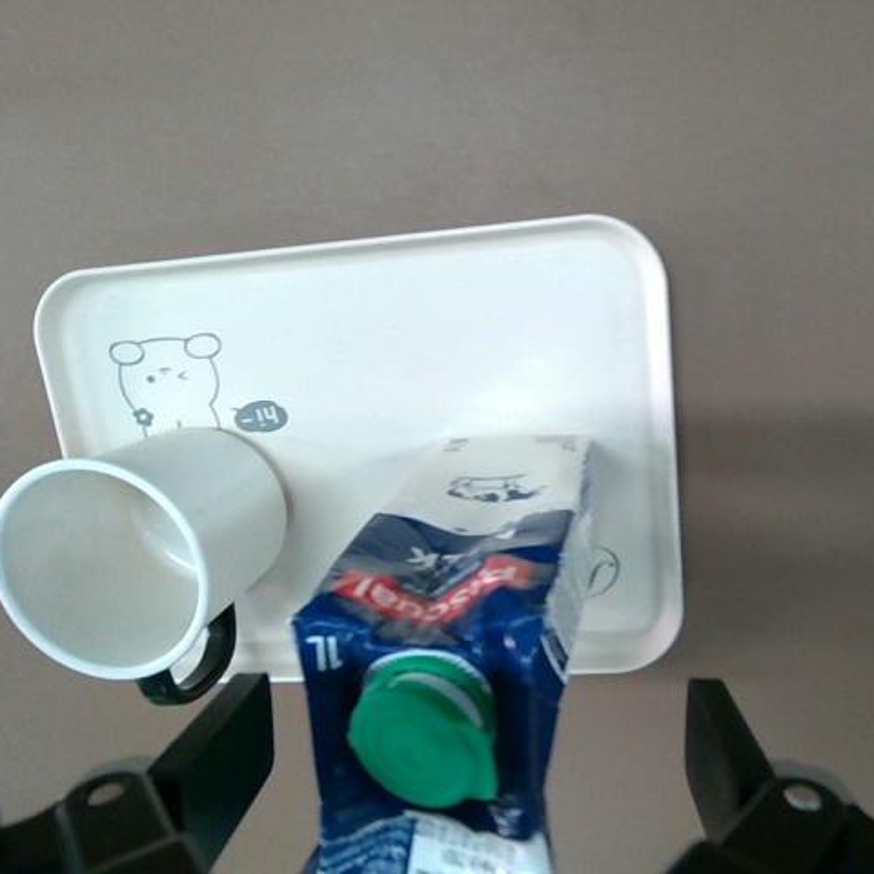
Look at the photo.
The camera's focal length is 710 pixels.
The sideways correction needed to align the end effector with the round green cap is 0.012m left.
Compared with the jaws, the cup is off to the left.
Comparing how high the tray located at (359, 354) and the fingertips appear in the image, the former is higher.
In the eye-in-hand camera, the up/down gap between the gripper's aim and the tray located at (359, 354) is 0.080m up.
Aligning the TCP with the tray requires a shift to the left.
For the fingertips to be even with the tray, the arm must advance 0.189m.
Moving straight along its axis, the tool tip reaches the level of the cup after 0.183m.
